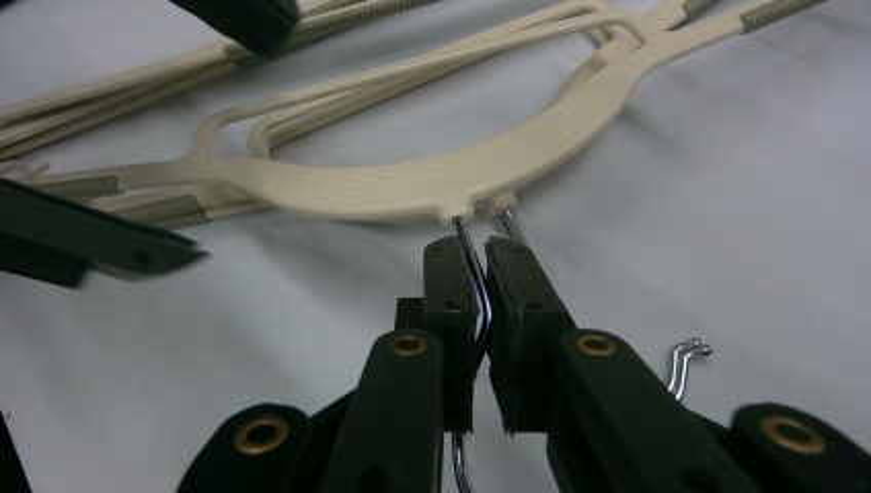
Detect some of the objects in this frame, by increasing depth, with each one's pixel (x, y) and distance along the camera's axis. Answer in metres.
silver metal hook: [685, 352]; 0.130 m
silver metal hook: [506, 218]; 0.153 m

